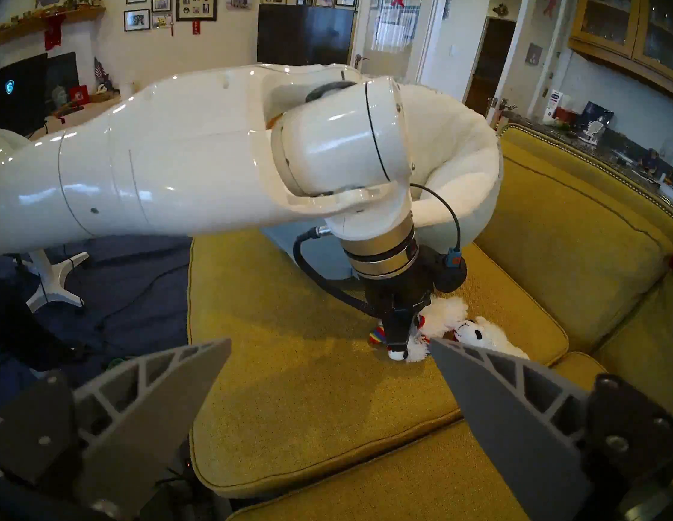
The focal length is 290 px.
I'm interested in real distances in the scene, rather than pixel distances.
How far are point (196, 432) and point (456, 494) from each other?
338 millimetres

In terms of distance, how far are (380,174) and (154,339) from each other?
125.3cm

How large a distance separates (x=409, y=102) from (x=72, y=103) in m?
4.70

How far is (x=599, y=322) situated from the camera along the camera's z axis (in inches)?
20.91

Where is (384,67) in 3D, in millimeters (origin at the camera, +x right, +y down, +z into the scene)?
(549, -2211, 3155)

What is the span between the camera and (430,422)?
0.40m

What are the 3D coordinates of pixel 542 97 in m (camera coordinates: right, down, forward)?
(1.427, -1.135, 1.777)

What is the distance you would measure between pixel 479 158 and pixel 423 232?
21.9 cm

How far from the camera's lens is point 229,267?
1.837ft

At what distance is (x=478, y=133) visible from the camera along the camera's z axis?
49.6 centimetres

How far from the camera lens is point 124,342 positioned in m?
1.07

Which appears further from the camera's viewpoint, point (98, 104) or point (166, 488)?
point (98, 104)

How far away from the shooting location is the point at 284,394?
0.38m

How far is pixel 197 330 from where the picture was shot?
469 millimetres

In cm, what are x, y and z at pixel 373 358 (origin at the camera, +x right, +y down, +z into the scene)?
(5.7, 15.0, 43.8)

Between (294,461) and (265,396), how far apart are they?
91 mm

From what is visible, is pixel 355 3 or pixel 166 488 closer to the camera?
pixel 166 488

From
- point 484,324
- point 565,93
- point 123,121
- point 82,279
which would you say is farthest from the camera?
point 565,93

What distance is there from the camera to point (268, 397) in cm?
38.0

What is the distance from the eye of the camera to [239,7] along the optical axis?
11.987ft

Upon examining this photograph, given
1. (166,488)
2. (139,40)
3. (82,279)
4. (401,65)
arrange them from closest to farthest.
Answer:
(166,488) → (82,279) → (401,65) → (139,40)

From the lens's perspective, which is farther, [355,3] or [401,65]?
[355,3]

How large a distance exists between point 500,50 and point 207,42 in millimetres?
4406
